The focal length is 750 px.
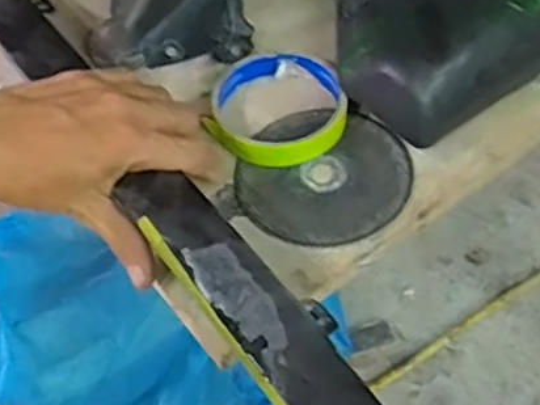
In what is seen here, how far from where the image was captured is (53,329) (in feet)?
2.150

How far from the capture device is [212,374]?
2.333ft

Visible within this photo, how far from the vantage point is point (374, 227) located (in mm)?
437

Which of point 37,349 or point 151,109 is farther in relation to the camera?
point 37,349

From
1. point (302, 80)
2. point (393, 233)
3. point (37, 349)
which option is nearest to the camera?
point (393, 233)

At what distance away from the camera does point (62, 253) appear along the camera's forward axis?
2.503 feet

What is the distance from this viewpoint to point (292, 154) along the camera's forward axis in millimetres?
464

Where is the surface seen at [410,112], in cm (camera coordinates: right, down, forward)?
(8.2, -5.2, 45.2)

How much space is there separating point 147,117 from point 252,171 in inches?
3.41

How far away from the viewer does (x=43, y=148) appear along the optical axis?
378 mm

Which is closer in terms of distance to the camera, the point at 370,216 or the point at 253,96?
the point at 370,216

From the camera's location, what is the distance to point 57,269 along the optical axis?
73.6 centimetres

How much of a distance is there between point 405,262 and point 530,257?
13.6cm

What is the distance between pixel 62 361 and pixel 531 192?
590 mm

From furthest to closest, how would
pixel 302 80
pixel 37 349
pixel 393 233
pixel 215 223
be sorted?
pixel 37 349, pixel 302 80, pixel 393 233, pixel 215 223

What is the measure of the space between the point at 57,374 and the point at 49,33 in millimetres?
304

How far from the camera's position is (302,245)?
1.418ft

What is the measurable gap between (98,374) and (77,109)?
1.114ft

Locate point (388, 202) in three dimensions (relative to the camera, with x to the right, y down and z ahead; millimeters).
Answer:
(69, 0, 448)

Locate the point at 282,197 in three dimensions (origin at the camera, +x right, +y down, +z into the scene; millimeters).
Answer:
(7, -3, 450)

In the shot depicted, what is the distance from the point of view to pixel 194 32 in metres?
0.486

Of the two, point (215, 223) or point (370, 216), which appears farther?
point (370, 216)

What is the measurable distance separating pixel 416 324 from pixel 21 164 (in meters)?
0.554
